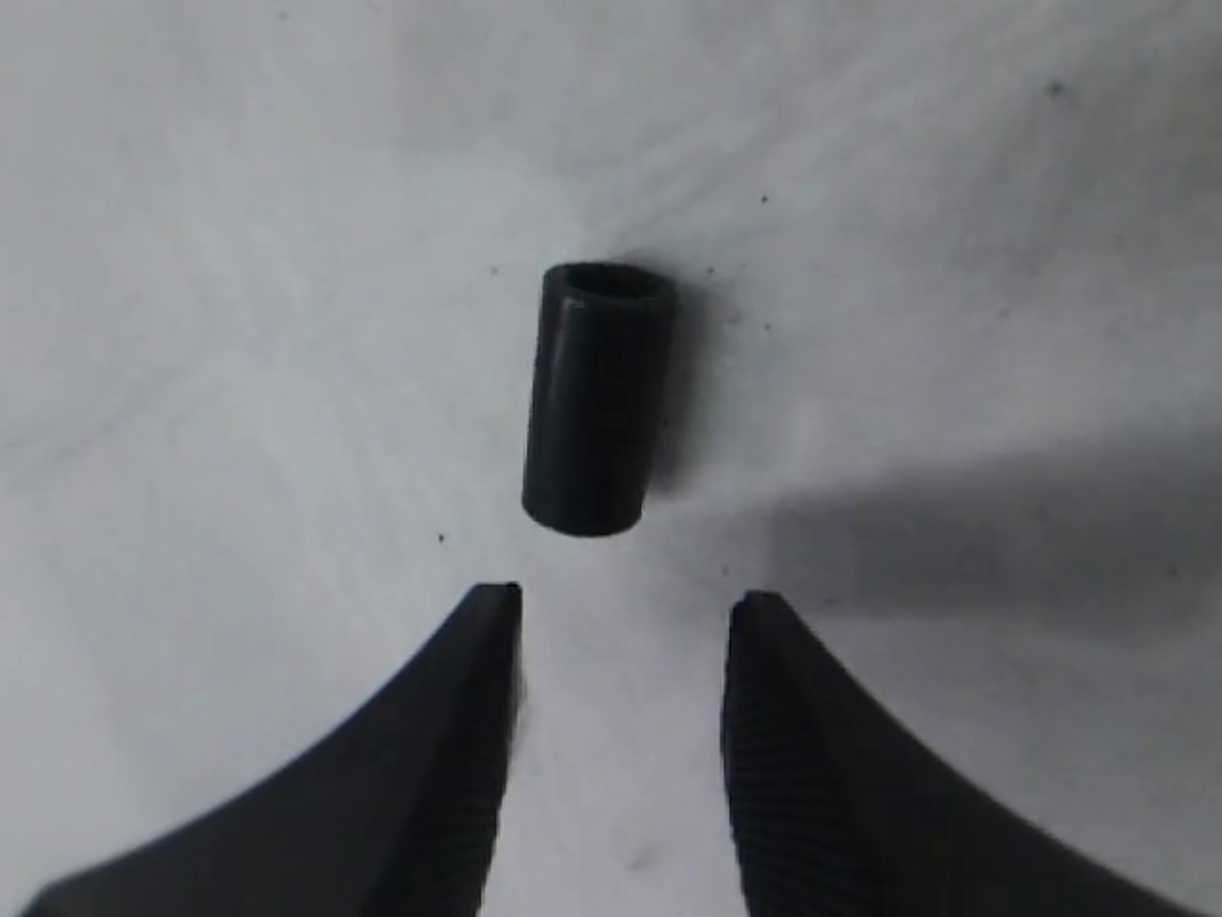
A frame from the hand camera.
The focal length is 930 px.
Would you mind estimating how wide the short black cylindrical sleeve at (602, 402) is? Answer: roughly 1.8 cm
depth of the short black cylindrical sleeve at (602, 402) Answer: About 12.2 cm from the camera.
